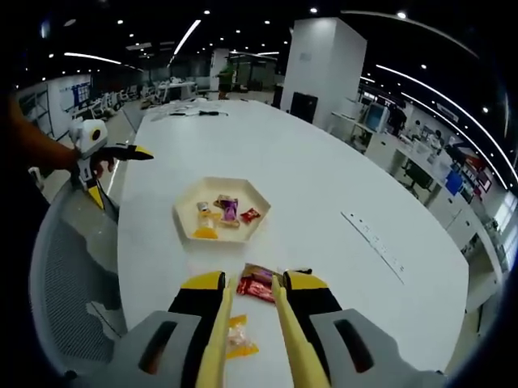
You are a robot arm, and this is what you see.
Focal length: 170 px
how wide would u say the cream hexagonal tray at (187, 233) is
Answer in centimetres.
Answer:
21.5
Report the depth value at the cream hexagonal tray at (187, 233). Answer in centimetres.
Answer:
30.9
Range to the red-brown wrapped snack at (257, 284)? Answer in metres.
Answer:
0.266
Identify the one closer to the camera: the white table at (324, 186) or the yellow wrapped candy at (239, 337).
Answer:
yellow wrapped candy
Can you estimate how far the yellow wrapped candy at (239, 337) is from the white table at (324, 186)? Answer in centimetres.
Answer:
50.3
